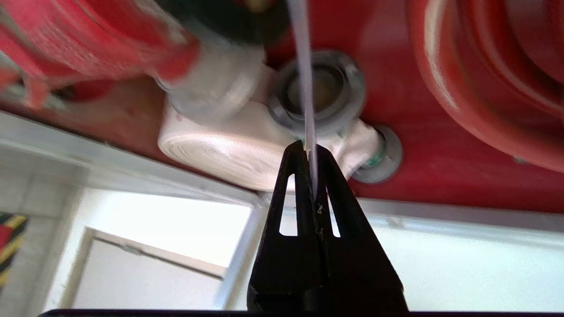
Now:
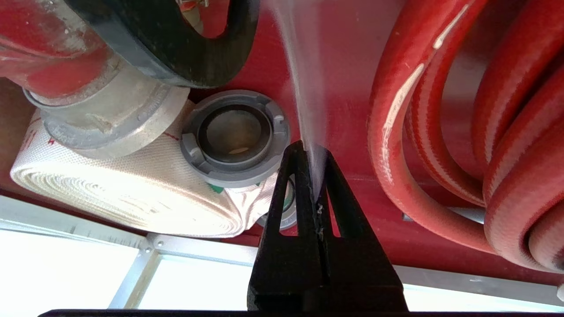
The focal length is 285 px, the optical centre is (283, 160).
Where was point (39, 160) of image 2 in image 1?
[173, 133]
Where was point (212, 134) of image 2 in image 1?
[293, 94]
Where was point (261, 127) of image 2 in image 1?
[336, 82]
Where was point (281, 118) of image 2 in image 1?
[354, 69]
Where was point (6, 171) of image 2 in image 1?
[157, 146]
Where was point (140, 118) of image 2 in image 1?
[230, 87]
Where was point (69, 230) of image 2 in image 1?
[201, 188]
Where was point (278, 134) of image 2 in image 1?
[353, 84]
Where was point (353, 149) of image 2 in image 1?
hidden
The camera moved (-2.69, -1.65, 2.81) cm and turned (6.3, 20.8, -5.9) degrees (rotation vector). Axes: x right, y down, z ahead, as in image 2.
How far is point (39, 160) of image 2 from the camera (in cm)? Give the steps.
Same point in image 1: (173, 133)
Lens distortion: small
Corrected for the turn = (173, 133) rotated by (-6.3, -20.8, 5.9) degrees = (32, 142)
Parallax in y = 142 - 160 = -18 px
Pixels from centre = 142 - 160 = -18 px
Depth = (focal length × move down - pixels from centre × move ahead) / parallax = (285 × (-1.65) - (-18) × 2.81) / (-18) = (-470.25 - (-50.58)) / (-18) = -419.67 / (-18) = 23.3 cm
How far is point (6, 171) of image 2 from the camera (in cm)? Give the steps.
Same point in image 1: (157, 146)
Lens distortion: small
Corrected for the turn = (157, 146) rotated by (-6.3, -20.8, 5.9) degrees = (3, 155)
Parallax in y = 155 - 171 = -16 px
Pixels from centre = 155 - 160 = -5 px
Depth = (focal length × move down - pixels from centre × move ahead) / parallax = (285 × (-1.65) - (-5) × 2.81) / (-16) = (-470.25 - (-14.05)) / (-16) = -456.2 / (-16) = 28.5 cm
